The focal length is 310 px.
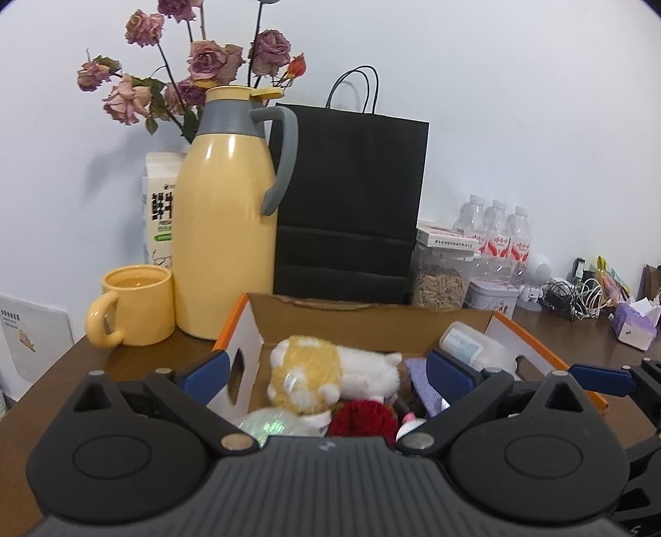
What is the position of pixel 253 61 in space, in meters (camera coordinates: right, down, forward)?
(-0.104, -0.295, 0.341)

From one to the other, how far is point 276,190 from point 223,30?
18.17 inches

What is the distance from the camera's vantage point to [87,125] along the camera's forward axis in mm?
484

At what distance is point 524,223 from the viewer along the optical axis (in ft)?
1.922

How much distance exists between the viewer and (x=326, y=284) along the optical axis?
0.510m

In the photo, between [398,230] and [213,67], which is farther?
[398,230]

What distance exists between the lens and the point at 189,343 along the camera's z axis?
13.68 inches

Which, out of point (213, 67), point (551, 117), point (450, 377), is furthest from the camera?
point (551, 117)

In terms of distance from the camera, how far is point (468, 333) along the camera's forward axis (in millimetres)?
325

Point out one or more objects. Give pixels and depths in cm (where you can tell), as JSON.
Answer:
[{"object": "yellow thermos", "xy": [223, 231], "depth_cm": 33.1}, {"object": "yellow-and-white plush toy", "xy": [331, 372], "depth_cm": 22.3}, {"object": "open cardboard box", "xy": [372, 316], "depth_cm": 36.2}, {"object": "tissue pack", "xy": [634, 326]}, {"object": "yellow mug", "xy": [132, 306], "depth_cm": 30.2}, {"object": "seed jar", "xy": [440, 285], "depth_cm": 50.9}]

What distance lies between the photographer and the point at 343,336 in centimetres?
36.8

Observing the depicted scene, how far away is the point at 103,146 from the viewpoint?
506mm

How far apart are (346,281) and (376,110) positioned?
0.340m

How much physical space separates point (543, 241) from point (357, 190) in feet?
1.726

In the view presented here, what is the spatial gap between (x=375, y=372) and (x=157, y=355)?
0.803 ft

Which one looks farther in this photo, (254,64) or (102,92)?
(102,92)

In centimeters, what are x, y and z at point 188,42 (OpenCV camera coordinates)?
(-29.3, -48.8, 45.6)

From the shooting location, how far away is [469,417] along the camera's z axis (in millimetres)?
67
